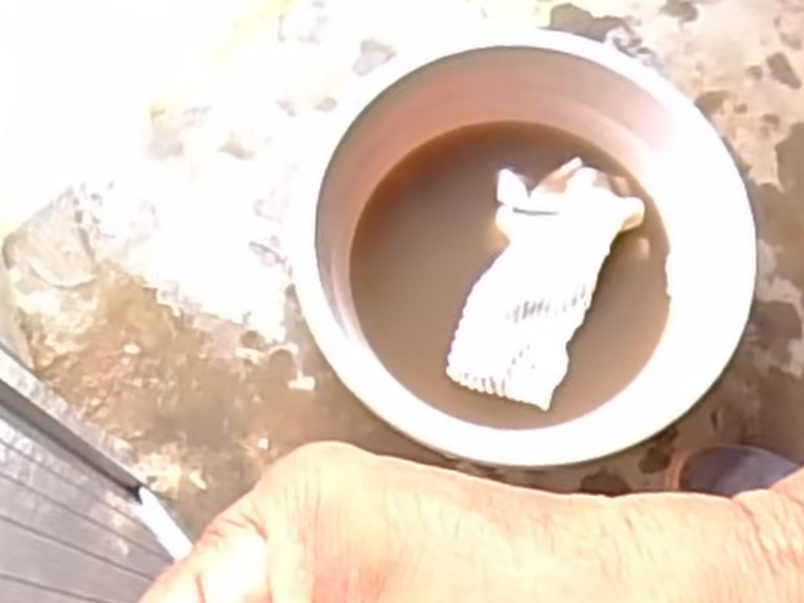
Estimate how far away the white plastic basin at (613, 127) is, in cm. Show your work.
Endpoints: (288, 252), (757, 249)
Actual size ≈ 40.9 cm
Size in pixels = √((757 − 288)² + (252 − 249)²) = 469 px
Focal length ≈ 1110 px
Distance from the camera = focal length × actual size / size in pixels = 1110 × 40.9 / 469 = 96.8 cm
